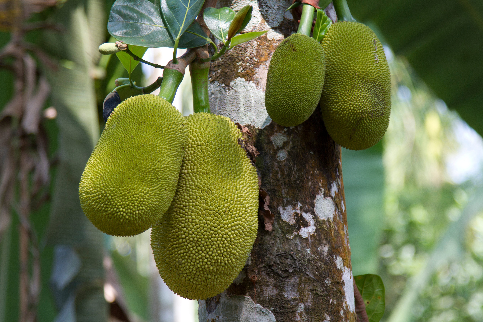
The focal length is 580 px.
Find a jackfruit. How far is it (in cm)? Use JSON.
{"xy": [207, 212], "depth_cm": 106.4}
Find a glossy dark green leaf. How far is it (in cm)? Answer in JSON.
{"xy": [245, 37], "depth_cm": 116.8}
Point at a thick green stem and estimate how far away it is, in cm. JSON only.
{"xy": [200, 86], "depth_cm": 123.0}
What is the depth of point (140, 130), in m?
1.07
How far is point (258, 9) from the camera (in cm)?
132.8
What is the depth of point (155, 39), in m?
1.18
